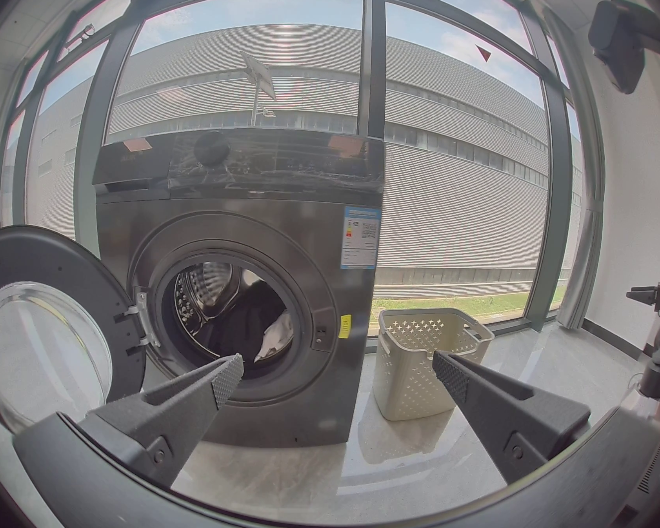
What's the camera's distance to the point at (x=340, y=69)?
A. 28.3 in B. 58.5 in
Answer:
A
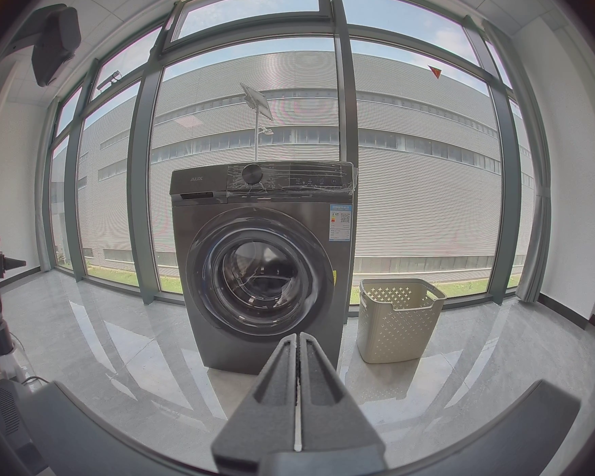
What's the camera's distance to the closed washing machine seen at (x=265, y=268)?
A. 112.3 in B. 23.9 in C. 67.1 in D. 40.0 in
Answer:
B
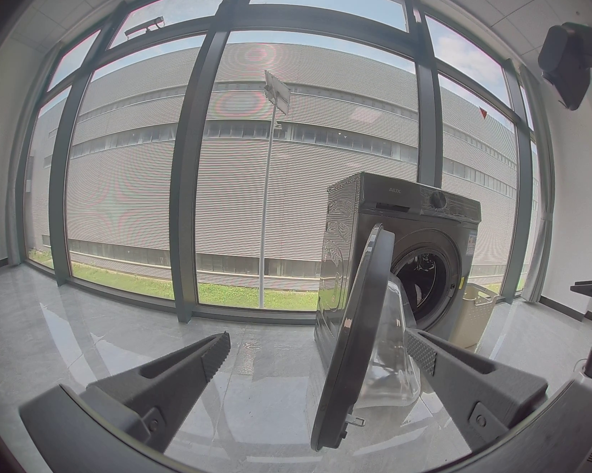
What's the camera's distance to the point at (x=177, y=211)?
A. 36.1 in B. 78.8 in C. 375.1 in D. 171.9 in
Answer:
A
